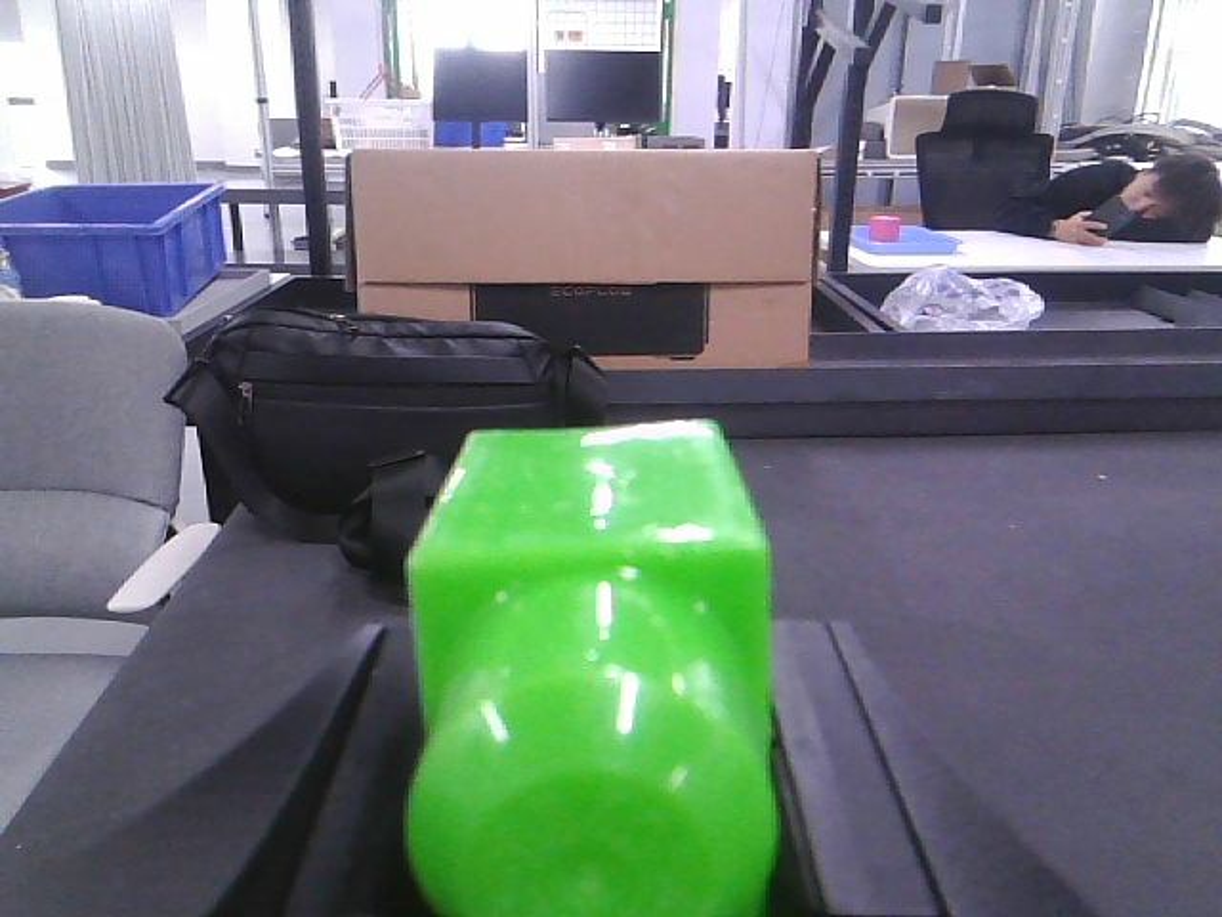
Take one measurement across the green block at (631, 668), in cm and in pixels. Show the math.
True size ≈ 3.3 cm
Edge pixels: (417, 668), (770, 668)
Apparent size = 770 - 417 = 353 px
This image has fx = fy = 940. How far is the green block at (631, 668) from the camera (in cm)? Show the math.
Depth = focal length × true size / apparent size = 940 × 3.3 / 353 = 8.8 cm
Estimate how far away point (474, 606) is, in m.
0.087
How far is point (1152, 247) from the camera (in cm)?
226.2
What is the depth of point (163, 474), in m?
1.149
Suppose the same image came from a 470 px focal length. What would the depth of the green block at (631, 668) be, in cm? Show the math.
Depth = focal length × true size / apparent size = 470 × 3.3 / 353 = 4.4 cm
